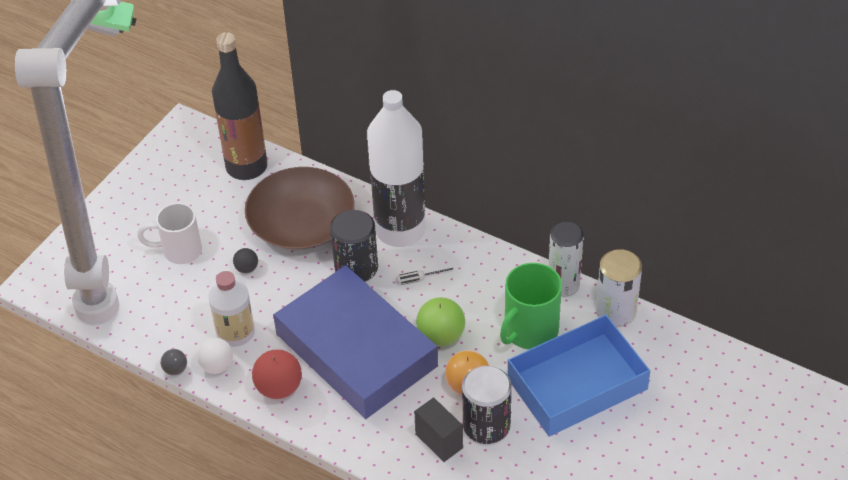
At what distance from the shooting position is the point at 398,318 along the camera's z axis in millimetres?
2491

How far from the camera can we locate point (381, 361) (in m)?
2.437

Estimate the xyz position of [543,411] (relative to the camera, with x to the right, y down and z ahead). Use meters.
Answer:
(0.182, 0.261, 2.378)

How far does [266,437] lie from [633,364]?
586mm

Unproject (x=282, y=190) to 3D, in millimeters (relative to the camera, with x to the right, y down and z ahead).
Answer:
(-247, -87, 2735)

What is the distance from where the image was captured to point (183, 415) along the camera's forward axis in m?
3.441

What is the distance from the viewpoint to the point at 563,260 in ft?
8.226

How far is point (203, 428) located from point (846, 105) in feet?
5.218

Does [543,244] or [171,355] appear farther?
[543,244]

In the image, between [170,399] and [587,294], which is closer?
[587,294]

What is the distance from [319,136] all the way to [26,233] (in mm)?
879

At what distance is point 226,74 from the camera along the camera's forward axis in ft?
8.558

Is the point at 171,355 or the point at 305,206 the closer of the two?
the point at 171,355

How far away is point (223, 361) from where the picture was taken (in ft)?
8.082

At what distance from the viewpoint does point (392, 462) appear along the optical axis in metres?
2.380

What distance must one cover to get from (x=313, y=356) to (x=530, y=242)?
0.890m

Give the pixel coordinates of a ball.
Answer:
(245, 260)

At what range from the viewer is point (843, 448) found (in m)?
2.373

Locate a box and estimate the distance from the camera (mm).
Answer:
(438, 429), 2338 mm
